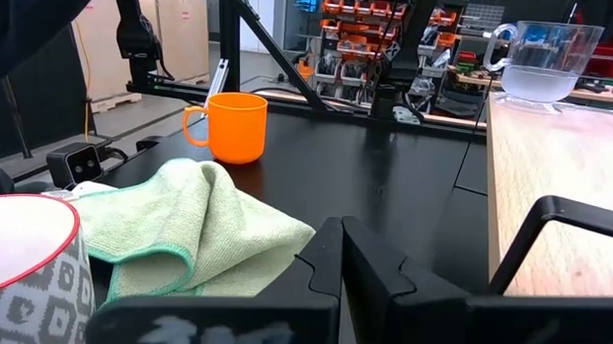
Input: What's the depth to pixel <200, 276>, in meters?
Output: 0.258 meters
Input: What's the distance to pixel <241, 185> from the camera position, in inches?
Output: 17.2 inches
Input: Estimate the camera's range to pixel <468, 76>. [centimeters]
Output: 214.1 centimeters
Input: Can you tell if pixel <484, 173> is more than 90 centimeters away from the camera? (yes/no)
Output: no
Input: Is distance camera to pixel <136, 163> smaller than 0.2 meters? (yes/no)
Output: no
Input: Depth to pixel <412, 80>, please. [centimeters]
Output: 68.0 centimeters
